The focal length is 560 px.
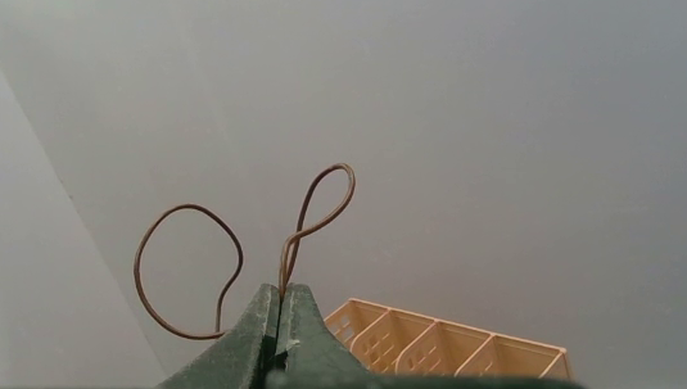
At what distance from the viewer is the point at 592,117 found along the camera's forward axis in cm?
67.2

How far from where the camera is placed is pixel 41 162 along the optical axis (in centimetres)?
99.1

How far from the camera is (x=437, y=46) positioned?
701mm

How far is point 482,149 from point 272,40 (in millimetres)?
317

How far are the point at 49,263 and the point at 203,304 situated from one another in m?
0.286

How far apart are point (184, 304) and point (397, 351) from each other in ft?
1.616

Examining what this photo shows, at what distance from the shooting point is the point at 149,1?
2.670ft

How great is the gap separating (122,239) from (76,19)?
1.310 feet

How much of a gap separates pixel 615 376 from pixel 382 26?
1.914 feet

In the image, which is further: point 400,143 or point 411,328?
point 400,143

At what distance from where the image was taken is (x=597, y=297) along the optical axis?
75.8cm

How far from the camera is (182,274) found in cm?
102.3

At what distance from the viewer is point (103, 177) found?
99.2cm

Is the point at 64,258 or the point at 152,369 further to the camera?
the point at 152,369

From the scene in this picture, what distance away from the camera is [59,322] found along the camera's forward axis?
96.2 centimetres

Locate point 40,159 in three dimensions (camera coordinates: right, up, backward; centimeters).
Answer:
(-55.7, 6.4, -99.3)

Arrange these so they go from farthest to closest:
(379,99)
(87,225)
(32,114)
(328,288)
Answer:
1. (87,225)
2. (32,114)
3. (328,288)
4. (379,99)

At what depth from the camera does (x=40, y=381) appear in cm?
90.9

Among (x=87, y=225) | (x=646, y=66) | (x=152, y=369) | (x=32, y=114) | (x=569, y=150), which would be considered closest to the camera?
(x=646, y=66)

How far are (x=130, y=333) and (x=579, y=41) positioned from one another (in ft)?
3.095

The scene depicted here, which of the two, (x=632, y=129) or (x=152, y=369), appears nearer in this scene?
(x=632, y=129)

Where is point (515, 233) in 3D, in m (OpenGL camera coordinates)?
(0.231, -0.053, -0.764)

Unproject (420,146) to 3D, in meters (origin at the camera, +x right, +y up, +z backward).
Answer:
(0.102, 0.063, -0.760)
